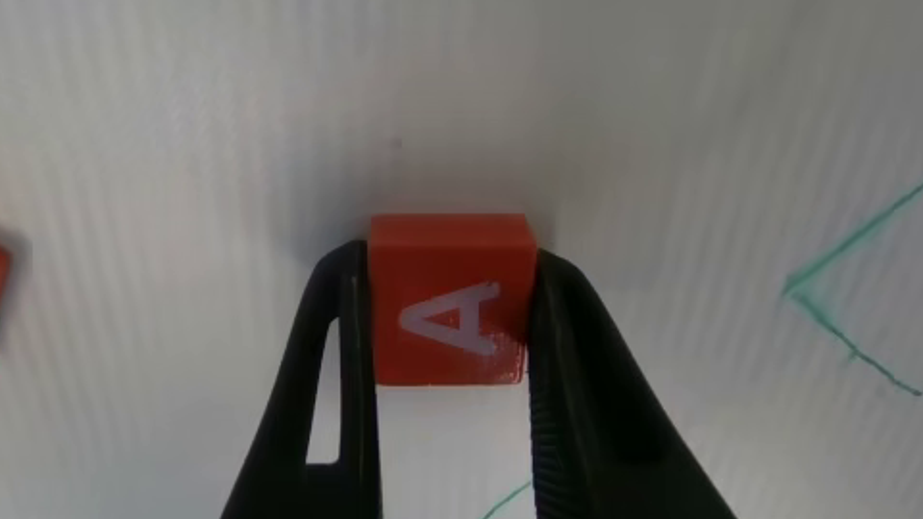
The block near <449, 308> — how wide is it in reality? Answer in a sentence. My estimate is 27 millimeters.
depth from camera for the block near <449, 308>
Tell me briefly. About 109 millimeters from the camera.
